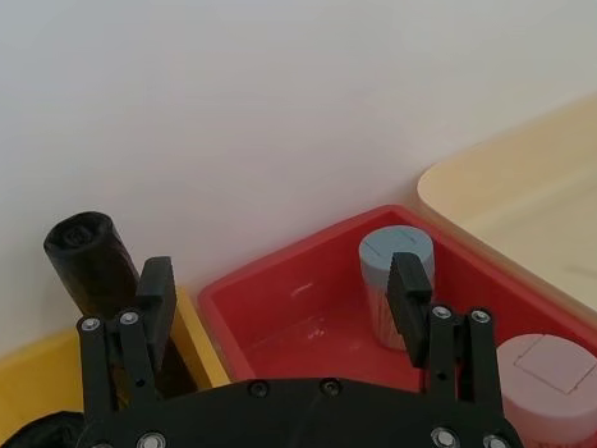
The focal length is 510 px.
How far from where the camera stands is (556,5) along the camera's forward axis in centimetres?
45.4

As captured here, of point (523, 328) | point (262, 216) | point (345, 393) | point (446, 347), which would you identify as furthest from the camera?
point (262, 216)

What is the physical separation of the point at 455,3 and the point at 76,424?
0.392m

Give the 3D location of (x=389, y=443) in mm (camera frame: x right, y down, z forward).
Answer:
(19, 46, 106)

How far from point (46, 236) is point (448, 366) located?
250 mm

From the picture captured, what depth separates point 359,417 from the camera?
111 millimetres

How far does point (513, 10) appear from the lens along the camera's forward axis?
0.433 meters

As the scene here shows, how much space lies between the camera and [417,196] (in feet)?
1.425

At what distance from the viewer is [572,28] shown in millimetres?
472

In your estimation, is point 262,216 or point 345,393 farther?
point 262,216

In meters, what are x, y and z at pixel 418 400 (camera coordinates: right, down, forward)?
(0.027, 0.040, 0.116)

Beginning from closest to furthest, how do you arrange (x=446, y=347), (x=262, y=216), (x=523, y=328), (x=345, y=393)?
(x=345, y=393) < (x=446, y=347) < (x=523, y=328) < (x=262, y=216)

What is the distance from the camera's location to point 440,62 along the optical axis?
0.419 m

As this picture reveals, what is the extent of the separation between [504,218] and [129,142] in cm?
35.5

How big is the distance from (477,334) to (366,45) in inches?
11.22

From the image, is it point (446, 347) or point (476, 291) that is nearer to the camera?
point (446, 347)

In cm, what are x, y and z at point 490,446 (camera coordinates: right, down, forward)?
(4.0, 4.7, 10.8)

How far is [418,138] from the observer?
440 millimetres

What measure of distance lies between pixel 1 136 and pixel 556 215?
18.64 inches

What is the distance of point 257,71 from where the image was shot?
34.8 centimetres

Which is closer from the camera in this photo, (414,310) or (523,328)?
(414,310)

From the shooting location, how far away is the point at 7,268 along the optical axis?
31.9 cm

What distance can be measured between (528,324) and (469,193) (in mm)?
184
